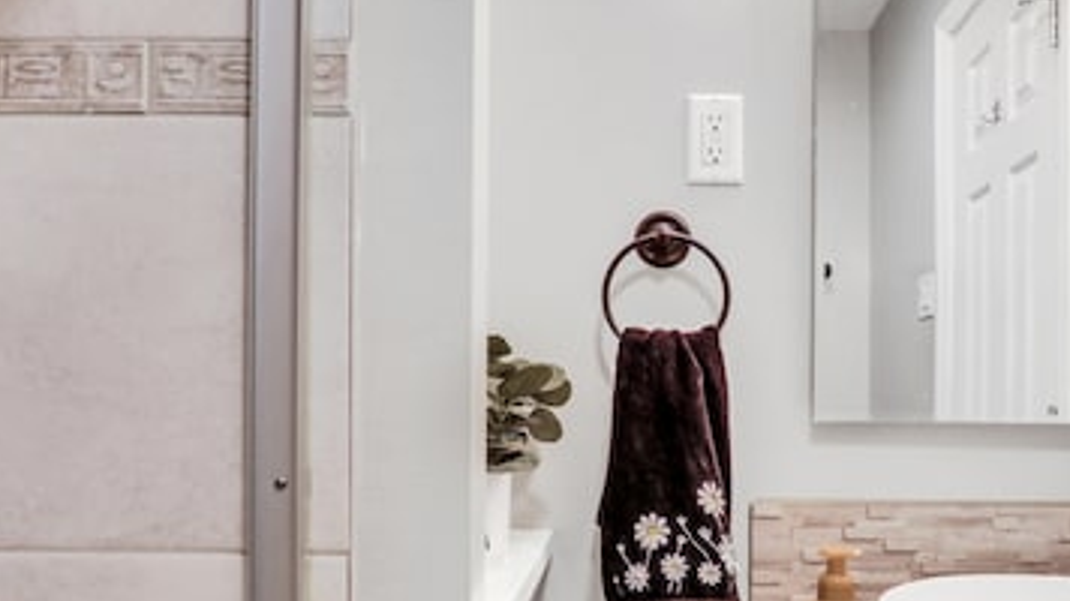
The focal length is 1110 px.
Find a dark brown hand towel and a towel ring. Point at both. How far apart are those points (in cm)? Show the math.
Dark brown hand towel: at (668, 488), depth: about 132.6 cm
Towel ring: at (662, 253), depth: about 145.5 cm
Difference across the image: about 29.4 cm
Depth difference = 145.5 - 132.6 = 12.9 cm
Total distance = sqrt(difference across the image^2 + depth difference^2) = sqrt(29.4^2 + 12.9^2) = 32.1 cm
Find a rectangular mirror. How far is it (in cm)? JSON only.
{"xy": [975, 160], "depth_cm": 147.3}
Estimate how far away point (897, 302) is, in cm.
146.0
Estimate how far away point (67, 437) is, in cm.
83.1
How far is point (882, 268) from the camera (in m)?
1.463
